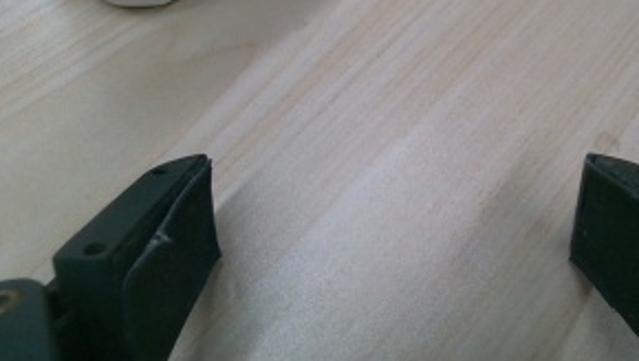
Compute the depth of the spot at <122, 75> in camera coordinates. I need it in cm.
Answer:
about 13.0 cm
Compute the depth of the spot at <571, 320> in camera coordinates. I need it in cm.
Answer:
about 9.9 cm
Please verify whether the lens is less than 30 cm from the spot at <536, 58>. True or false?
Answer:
true
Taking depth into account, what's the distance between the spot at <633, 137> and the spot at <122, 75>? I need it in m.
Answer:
about 0.134 m
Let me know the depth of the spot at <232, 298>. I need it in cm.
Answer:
about 10.4 cm
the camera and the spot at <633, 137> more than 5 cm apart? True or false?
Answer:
true
